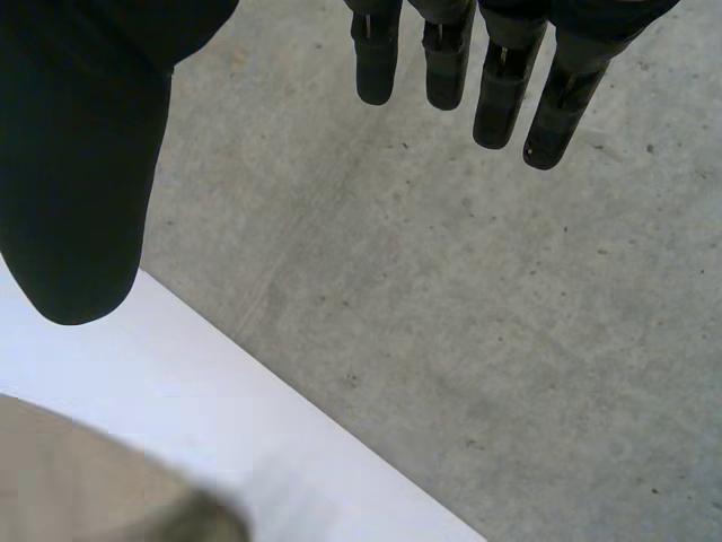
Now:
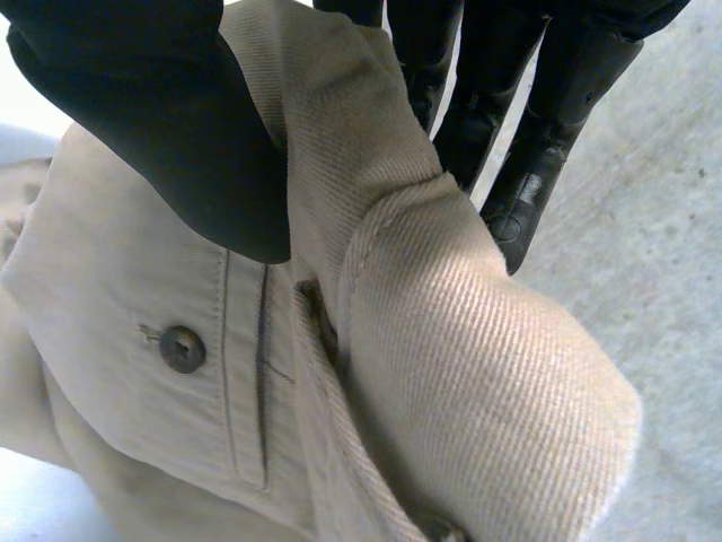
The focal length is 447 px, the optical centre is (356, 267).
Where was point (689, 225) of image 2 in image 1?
[408, 188]
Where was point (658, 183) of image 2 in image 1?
[378, 160]
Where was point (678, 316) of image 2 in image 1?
[419, 264]
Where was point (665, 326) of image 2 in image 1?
[412, 275]
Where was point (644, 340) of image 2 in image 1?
[402, 290]
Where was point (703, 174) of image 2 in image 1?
[406, 146]
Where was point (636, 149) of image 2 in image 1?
[356, 135]
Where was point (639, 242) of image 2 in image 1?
[377, 211]
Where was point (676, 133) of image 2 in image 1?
[380, 117]
